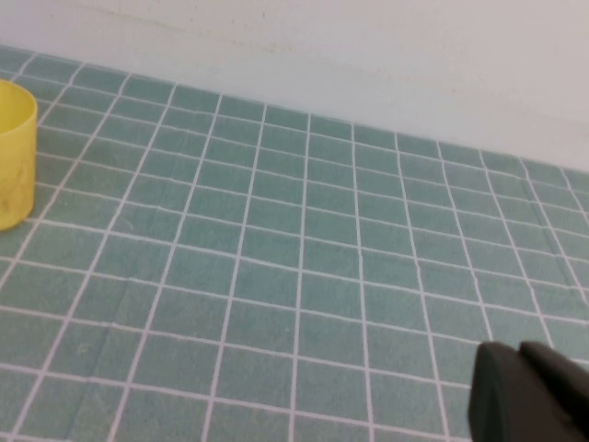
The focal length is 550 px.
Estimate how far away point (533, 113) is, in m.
0.65
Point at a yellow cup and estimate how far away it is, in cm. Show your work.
Pixel: (14, 152)
Endpoints: (18, 86), (18, 224)
Size in the image = 224 - 86 = 138 px
Actual size ~ 10.0 cm
Depth = focal length * actual size / size in the image = 550 * 10.0 / 138 = 39.9 cm
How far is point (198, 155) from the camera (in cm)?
53.6
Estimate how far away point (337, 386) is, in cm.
37.4
